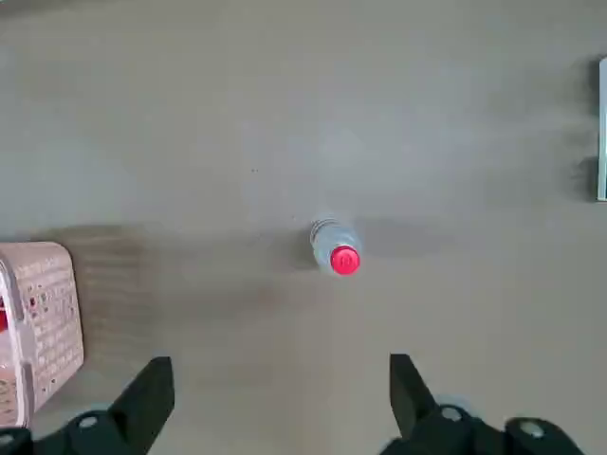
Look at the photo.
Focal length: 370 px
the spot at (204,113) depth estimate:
0.593 m
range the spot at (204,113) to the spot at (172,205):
0.160 m
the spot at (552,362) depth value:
0.630 m
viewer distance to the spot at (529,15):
0.570 m
